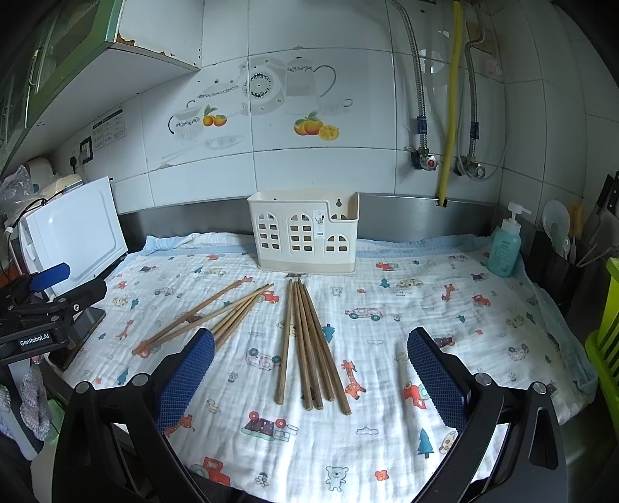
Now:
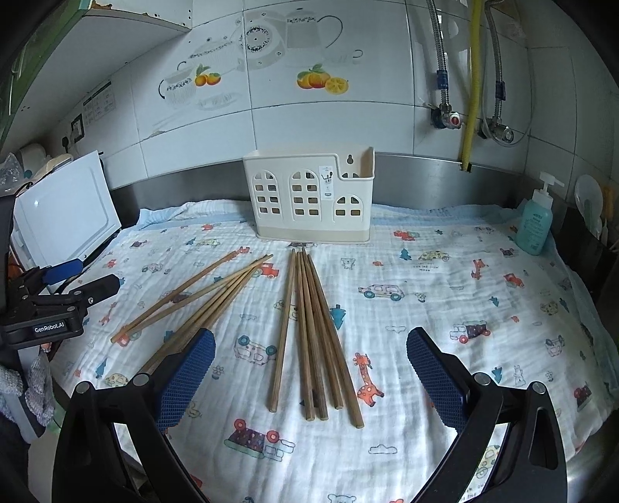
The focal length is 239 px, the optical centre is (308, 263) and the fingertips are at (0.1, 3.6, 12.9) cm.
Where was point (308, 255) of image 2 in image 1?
[303, 284]
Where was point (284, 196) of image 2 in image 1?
[283, 234]
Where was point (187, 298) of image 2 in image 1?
[201, 319]
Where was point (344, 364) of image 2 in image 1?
[334, 368]
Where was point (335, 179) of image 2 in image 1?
[326, 221]
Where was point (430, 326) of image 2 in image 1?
[404, 338]
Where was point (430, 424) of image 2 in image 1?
[404, 411]
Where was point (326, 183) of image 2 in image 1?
[319, 225]
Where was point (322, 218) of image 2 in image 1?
[315, 253]
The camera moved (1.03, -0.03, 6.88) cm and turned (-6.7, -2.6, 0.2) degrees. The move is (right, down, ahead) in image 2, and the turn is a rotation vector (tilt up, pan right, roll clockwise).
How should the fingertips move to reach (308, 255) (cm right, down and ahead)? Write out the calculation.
In image 1: (303, 284)
Lens distortion: small
Without the rotation = (303, 284) rotated by (6.7, 2.6, -0.2) degrees = (314, 256)
Disparity in x = 314 - 308 = 6 px, too small to triangulate
Depth ≈ 34.0 cm
Right of the camera = (x - centre x) * depth / focal length = (308 - 308) * 34.0 / 239 = 0.0 cm
Down from the camera = (y - centre y) * depth / focal length = (255 - 263) * 34.0 / 239 = -1.1 cm
Offset = (right, down, depth) - fingertips = (0.0, -1.1, 34.0) - (0.1, 3.6, 12.9) = (-0.1, -4.7, 21.1) cm
Would the fingertips close on that exact spot? no
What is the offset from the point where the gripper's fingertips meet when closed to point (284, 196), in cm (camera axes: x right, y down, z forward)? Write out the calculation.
In image 1: (283, 234)
Lens distortion: small
Without the rotation = (283, 234) rotated by (6.7, 2.6, -0.2) degrees = (293, 205)
Disparity in x = 293 - 284 = 9 px, too small to triangulate
Depth ≈ 34.6 cm
Right of the camera ≈ -3.7 cm
Down from the camera ≈ -10.0 cm
Offset = (right, down, depth) - fingertips = (-3.7, -10.0, 34.6) - (0.1, 3.6, 12.9) = (-3.8, -13.6, 21.7) cm
Would the fingertips close on that exact spot? no
